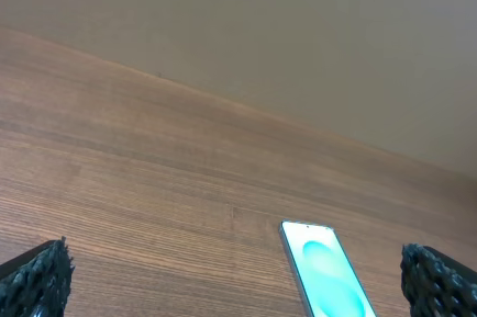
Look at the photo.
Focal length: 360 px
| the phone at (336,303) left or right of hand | Right |
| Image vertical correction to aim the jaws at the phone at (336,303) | Down |
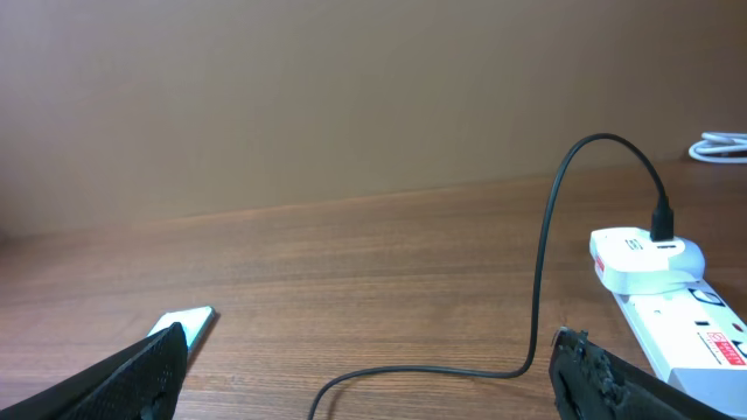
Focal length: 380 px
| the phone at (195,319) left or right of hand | Left |
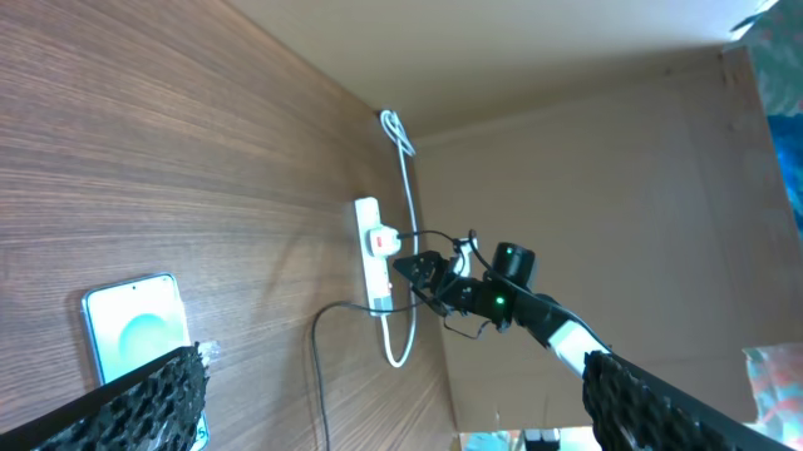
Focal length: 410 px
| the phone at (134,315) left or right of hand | Left |
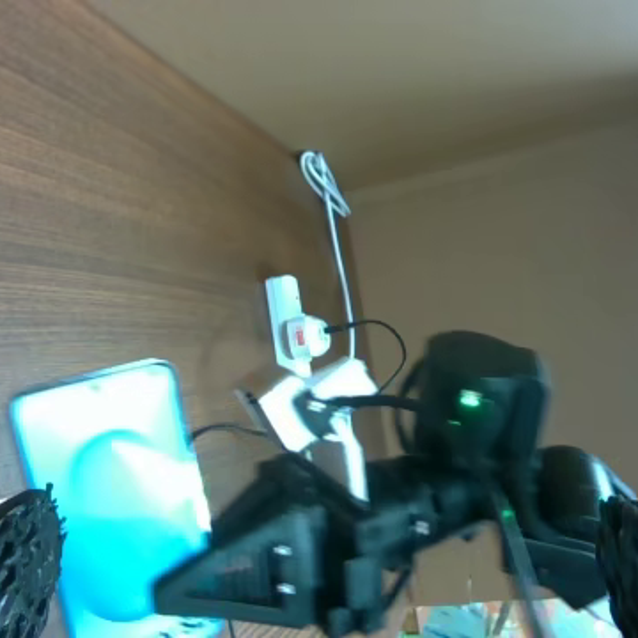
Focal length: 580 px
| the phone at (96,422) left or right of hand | Left |
